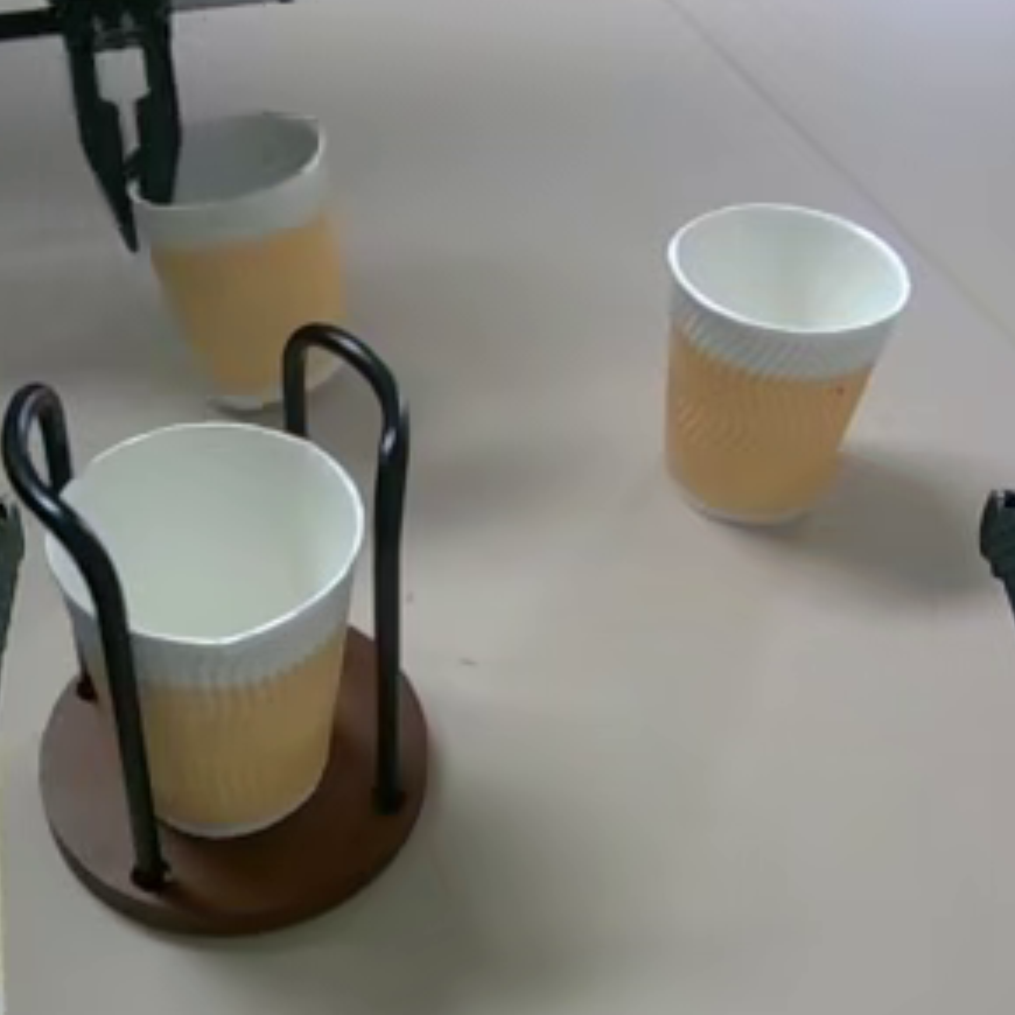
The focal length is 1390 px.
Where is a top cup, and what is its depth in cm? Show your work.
Location: (246, 257)
Endpoints: (159, 274), (336, 249)
Size in the image = √((336 - 159)² + (274 - 249)²) = 179 px
True size ≈ 6.1 cm
Depth = focal length × true size / size in the image = 1390 × 6.1 / 179 = 47.4 cm
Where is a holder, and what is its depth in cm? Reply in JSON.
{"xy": [222, 887], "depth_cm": 34.3}
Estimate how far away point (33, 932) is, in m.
0.34
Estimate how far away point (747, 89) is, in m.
0.71
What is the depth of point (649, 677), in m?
0.41
